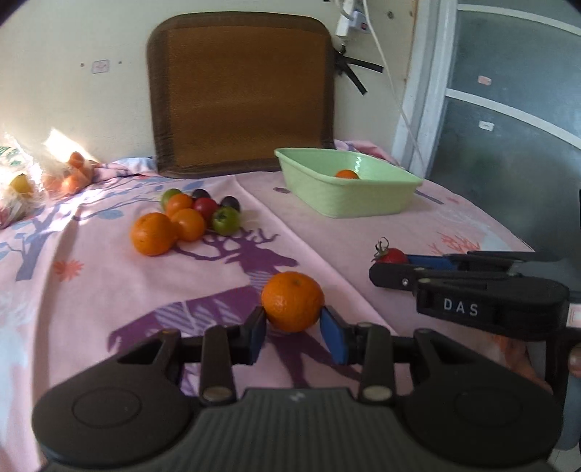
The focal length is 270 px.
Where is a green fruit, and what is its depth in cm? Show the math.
Position in the image: (224, 218)
Edge pixels: (211, 221), (239, 221)
Size in the image = 239 − 211 = 28 px
True size ≈ 2.7 cm
Distance = focal length × true size / size in the image = 270 × 2.7 / 28 = 26.0 cm
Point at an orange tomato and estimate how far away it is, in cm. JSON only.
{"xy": [188, 222], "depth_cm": 23.4}
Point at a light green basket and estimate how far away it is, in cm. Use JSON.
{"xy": [384, 189], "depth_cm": 30.9}
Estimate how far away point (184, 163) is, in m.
0.463
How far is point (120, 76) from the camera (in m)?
0.330
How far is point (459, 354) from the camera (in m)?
0.074
